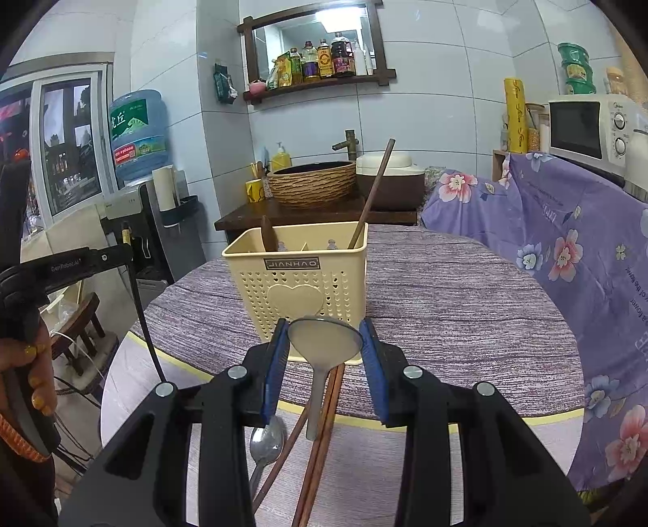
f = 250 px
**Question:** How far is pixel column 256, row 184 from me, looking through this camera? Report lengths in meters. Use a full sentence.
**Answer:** Pixel column 256, row 184 sits 1.153 m from the camera.

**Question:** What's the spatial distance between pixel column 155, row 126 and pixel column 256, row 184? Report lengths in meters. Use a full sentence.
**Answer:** Measured point to point, pixel column 155, row 126 and pixel column 256, row 184 are 0.582 m apart.

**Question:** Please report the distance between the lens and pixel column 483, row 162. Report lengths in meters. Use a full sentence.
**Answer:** In camera coordinates, pixel column 483, row 162 has a depth of 1.013 m.

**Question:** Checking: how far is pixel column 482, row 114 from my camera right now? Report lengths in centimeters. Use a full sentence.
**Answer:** Relative to the camera, pixel column 482, row 114 sits at a depth of 89.4 cm.

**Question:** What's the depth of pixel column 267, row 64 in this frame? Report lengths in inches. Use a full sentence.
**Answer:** Relative to the camera, pixel column 267, row 64 sits at a depth of 39.5 in.

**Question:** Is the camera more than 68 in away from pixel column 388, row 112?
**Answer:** no

